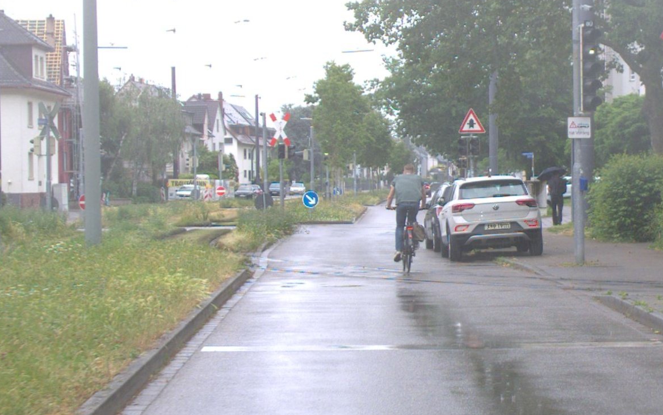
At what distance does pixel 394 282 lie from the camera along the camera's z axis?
2806cm

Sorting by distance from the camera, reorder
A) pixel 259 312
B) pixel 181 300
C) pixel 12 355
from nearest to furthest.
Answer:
pixel 12 355
pixel 181 300
pixel 259 312

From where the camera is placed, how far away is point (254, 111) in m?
72.5

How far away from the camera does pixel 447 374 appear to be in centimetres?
1520

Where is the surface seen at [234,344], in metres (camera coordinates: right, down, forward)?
(-0.89, 1.25, 18.00)

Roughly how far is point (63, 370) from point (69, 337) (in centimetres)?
266

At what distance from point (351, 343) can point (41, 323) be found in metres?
3.82

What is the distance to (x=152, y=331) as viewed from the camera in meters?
16.1

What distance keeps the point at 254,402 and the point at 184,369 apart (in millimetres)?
2331

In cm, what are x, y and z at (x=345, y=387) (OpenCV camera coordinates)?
(10, 131, 1427)

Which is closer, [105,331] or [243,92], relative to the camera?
[105,331]

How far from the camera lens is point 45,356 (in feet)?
45.5

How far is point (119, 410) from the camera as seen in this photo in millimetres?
12127

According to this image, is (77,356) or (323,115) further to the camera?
(323,115)

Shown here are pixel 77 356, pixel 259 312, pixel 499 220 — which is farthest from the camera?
pixel 499 220

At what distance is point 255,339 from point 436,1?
138ft

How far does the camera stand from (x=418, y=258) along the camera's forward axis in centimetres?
3073

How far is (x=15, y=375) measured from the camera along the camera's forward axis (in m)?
12.1

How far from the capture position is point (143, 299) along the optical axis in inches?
726

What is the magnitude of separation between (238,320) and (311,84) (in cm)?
5155

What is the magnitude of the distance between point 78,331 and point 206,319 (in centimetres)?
413

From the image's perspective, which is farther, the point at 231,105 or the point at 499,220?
the point at 231,105

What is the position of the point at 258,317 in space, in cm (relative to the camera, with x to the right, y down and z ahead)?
(-79, 118, 2110)
